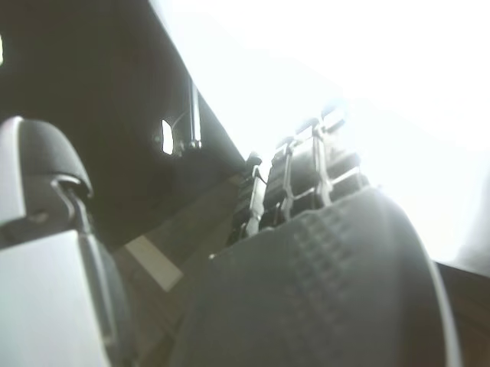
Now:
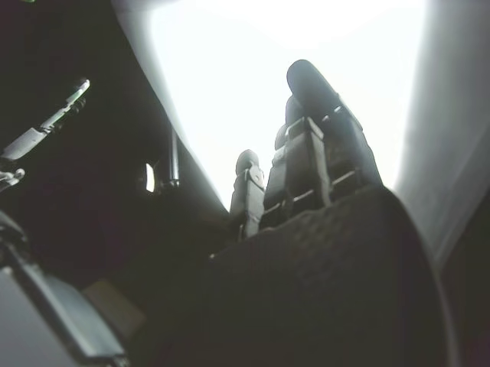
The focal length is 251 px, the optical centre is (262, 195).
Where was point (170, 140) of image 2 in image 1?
[190, 94]
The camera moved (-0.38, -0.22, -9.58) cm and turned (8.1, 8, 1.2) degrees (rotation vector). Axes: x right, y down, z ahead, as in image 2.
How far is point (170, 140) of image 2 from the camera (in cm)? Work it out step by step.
Match in image 1: (190, 94)
Lens distortion: small
Without the rotation = (190, 94) rotated by (-8.1, -8, -1.2) degrees = (153, 131)
Shift in x = 153 − 170 = -17 px
Pixels from centre = 153 − 262 = -109 px
Depth = (focal length × move right − pixels from centre × move ahead) / shift = (251 × (-0.38) − (-109) × (-9.58)) / (-17) = (-95.38 − 1044.22) / (-17) = -1139.6 / (-17) = 67.0 cm
